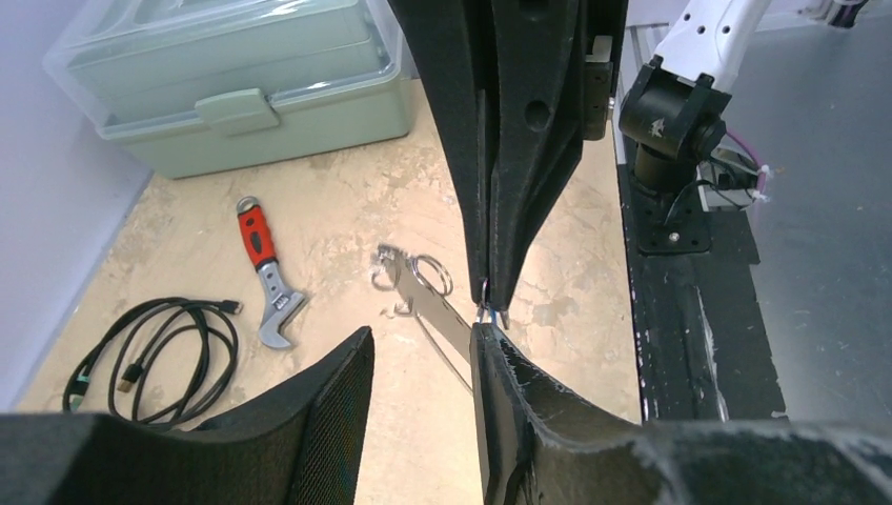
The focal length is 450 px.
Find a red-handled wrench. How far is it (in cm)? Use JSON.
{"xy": [263, 274], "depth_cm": 55.5}
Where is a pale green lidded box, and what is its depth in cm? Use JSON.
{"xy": [231, 95], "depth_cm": 54.8}
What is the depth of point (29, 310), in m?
0.579
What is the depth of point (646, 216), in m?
0.493
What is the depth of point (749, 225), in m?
0.467
